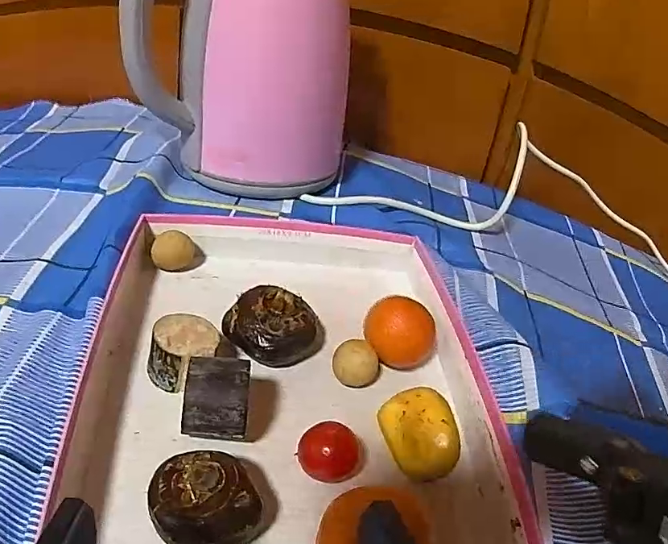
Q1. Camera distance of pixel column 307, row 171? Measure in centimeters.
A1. 41.7cm.

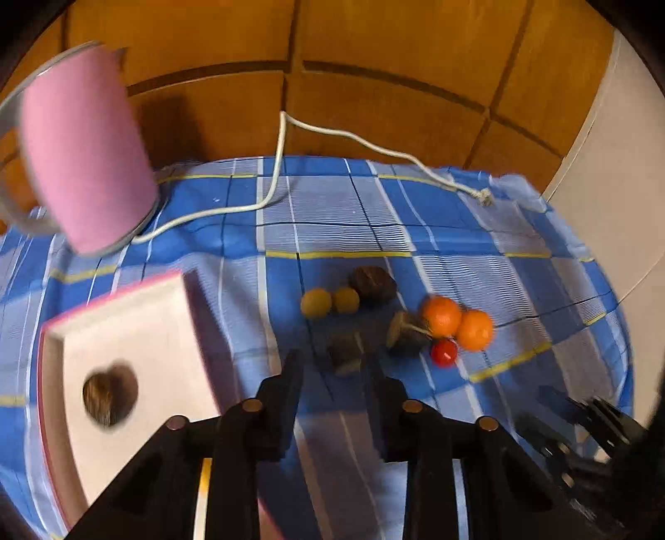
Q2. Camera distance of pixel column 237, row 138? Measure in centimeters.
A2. 34.0cm.

